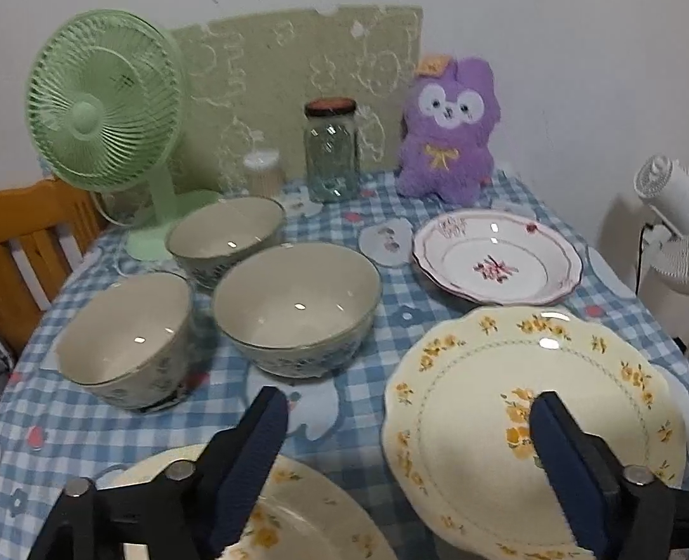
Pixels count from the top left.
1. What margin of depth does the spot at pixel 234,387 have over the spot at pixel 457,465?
approx. 0.082 metres
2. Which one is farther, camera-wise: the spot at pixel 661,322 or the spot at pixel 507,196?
the spot at pixel 661,322
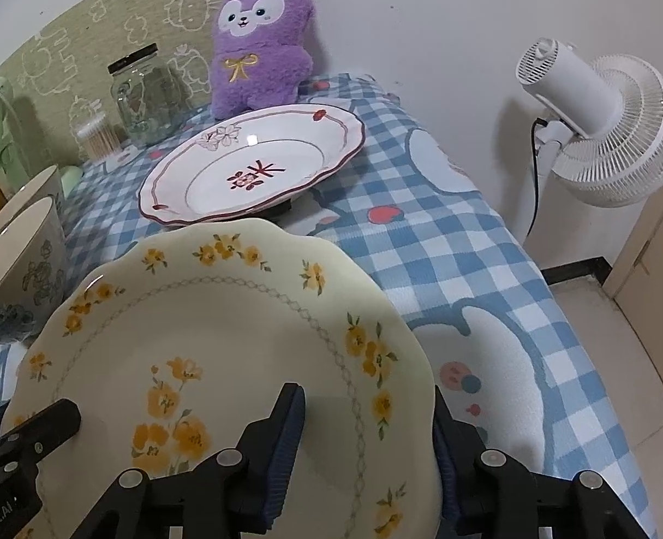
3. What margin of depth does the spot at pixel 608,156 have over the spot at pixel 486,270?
approx. 0.175 metres
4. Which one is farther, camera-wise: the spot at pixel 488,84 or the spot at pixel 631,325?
the spot at pixel 631,325
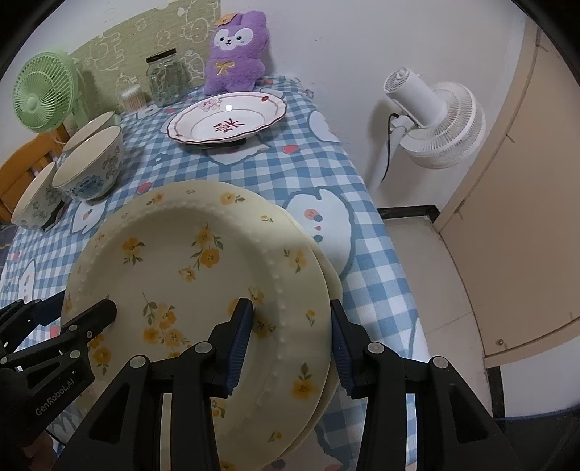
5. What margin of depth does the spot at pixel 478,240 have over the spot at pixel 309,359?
approx. 0.701 metres
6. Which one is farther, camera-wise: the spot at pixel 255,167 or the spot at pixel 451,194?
the spot at pixel 451,194
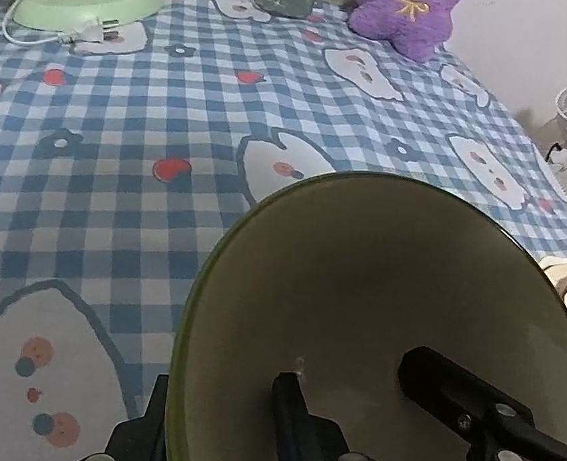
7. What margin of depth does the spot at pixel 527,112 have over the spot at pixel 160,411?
approx. 0.699 metres
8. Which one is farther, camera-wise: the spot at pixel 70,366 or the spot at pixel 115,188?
the spot at pixel 115,188
